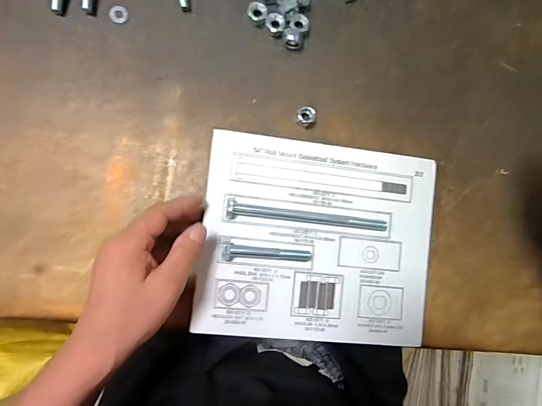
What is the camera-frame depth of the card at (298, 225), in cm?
35.5
